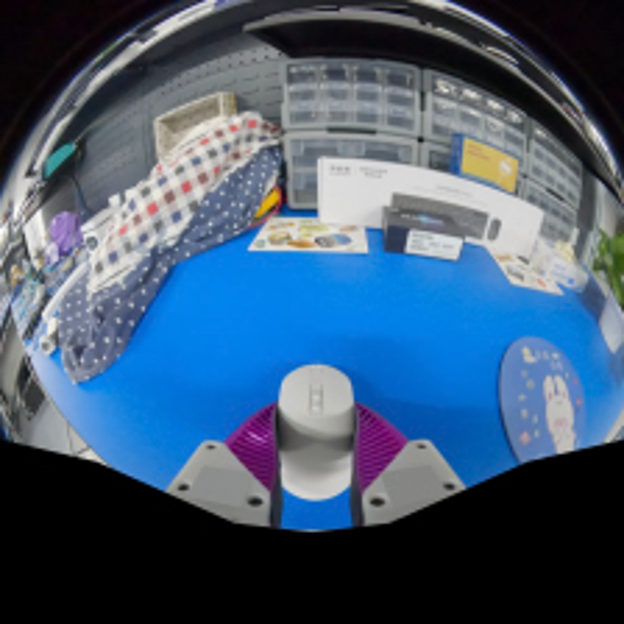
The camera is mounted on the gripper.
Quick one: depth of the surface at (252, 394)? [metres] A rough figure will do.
0.22 metres.

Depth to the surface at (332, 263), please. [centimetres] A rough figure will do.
37 centimetres.

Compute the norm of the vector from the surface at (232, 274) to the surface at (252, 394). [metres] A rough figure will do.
0.21 metres.

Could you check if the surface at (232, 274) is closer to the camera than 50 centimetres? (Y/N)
Y.

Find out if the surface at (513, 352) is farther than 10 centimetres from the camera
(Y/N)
Y.

